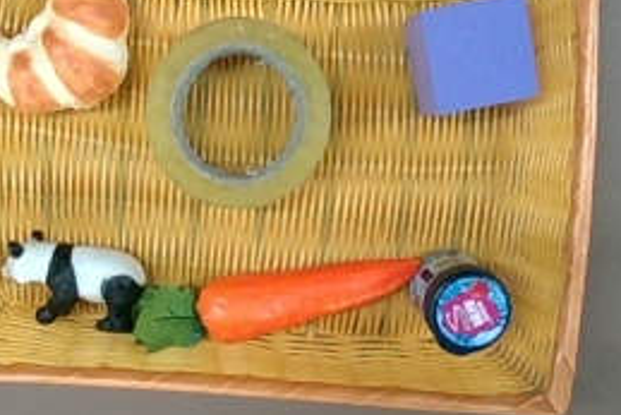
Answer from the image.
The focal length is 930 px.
Q1. which is smaller irl, the tape located at <260, 39> or the basket located at <495, 183>
A1. the tape

Q2. In image coordinates, is the basket located at <495, 183> located right or left of the tape located at <260, 39>?
A2. right

Q3. In the photo, compared with the tape located at <260, 39>, is the basket located at <495, 183> down or up?
A3. down

